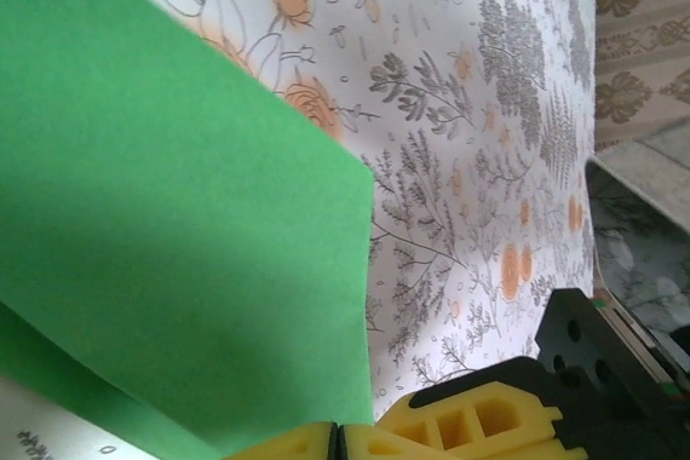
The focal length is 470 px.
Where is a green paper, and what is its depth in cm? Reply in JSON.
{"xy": [141, 205], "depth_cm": 10.2}
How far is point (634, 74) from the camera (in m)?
0.62
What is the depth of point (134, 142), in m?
0.10
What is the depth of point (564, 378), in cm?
13.2
